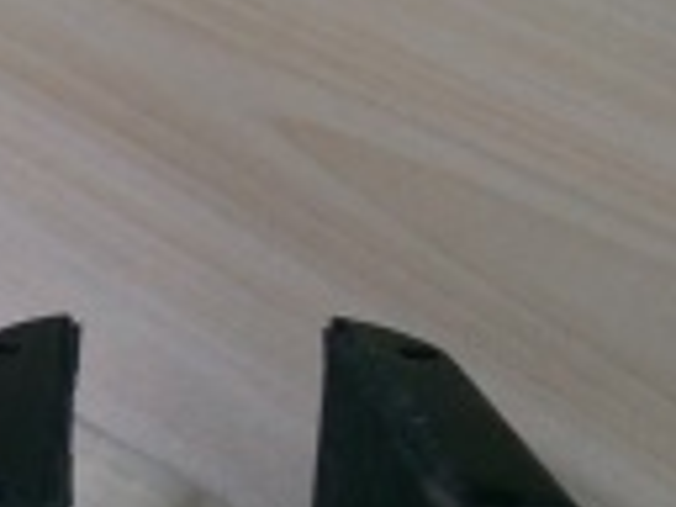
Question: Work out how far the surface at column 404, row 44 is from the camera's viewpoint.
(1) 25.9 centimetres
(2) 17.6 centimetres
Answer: 2

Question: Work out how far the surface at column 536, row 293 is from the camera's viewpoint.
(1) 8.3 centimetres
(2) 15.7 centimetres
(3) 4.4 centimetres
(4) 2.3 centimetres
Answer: 2

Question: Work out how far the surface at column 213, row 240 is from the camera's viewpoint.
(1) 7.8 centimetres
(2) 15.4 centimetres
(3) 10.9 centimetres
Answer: 2

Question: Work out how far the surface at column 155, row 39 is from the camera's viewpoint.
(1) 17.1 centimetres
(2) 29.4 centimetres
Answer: 1

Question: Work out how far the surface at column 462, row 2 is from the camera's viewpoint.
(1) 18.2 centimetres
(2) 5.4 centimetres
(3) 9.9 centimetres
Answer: 1

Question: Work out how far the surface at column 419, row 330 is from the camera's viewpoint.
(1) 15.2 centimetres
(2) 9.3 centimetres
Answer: 1

